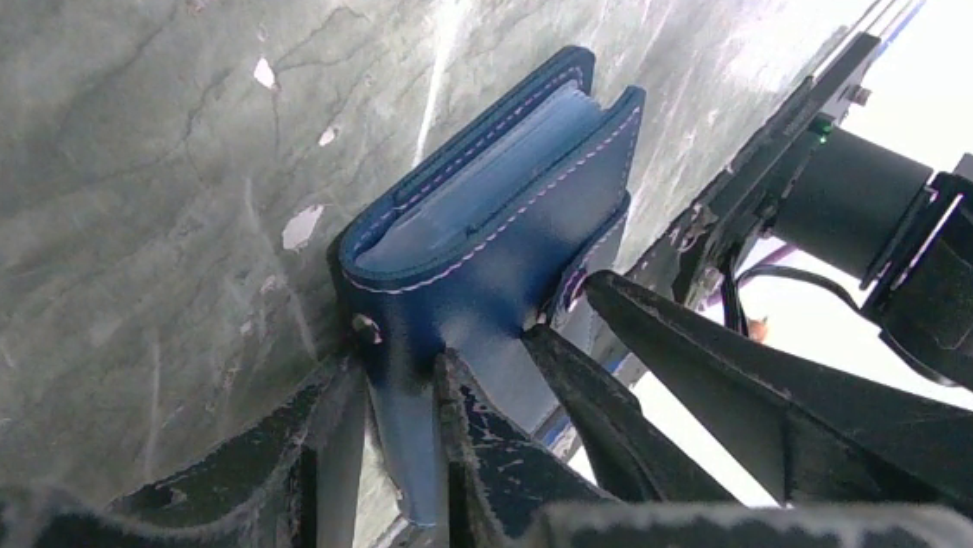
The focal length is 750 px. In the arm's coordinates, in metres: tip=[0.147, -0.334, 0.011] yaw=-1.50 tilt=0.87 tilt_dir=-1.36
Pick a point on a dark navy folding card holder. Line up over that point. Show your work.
Dark navy folding card holder: pixel (451, 291)
Where the gripper would land: (396, 356)
Error right in the picture ≈ 0.005 m
Error up in the picture ≈ 0.020 m
Picture right, in the arm's axes = (cos(yaw), sin(yaw)) = (cos(-1.50), sin(-1.50)) = (0.071, -0.997)
Picture up, in the arm's axes = (-sin(yaw), cos(yaw)) = (0.997, 0.071)
Move = error right × picture right + error up × picture up = 0.005 × (0.071, -0.997) + 0.020 × (0.997, 0.071) = (0.020, -0.004) m
New position = tip + move = (0.147, -0.334) + (0.020, -0.004) = (0.167, -0.338) m
Length of the move = √(0.020² + (-0.004)²) = 0.02040 m
Already lined up (within 0.02 m)? 0.02040 ≥ 0.02, so no
